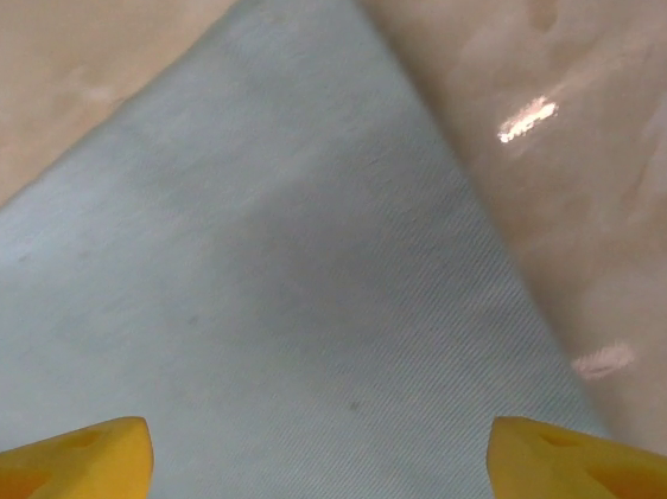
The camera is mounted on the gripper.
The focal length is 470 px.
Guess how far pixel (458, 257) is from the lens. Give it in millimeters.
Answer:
137 mm
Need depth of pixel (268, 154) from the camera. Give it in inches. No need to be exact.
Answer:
6 in
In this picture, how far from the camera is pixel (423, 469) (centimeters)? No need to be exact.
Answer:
16 cm
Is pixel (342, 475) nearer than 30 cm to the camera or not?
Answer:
yes
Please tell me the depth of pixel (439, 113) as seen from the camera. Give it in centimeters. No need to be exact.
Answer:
13 cm
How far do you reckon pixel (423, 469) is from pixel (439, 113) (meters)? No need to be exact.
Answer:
0.12 m
